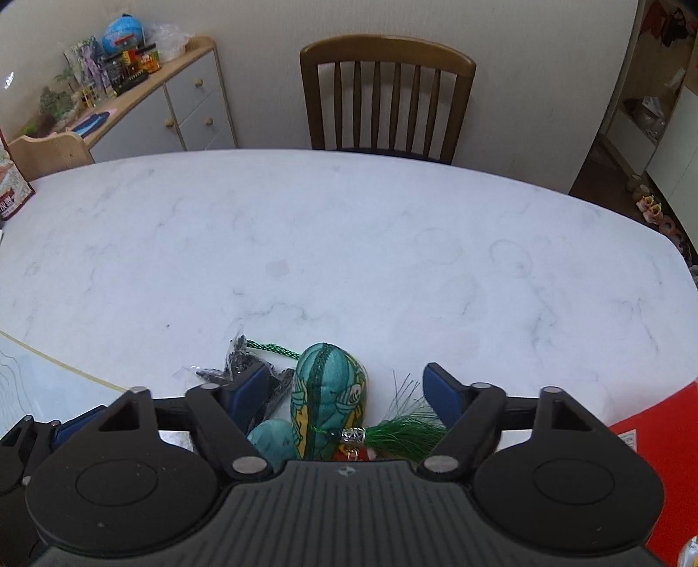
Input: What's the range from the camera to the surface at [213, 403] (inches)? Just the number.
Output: 3.2
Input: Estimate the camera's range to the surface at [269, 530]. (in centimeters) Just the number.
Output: 3.9
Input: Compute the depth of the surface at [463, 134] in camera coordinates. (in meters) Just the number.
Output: 0.929
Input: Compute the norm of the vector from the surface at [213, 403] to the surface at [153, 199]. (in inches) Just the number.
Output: 13.6
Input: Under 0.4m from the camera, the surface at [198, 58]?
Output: Nope
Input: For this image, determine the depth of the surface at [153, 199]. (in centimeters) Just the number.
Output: 32.9
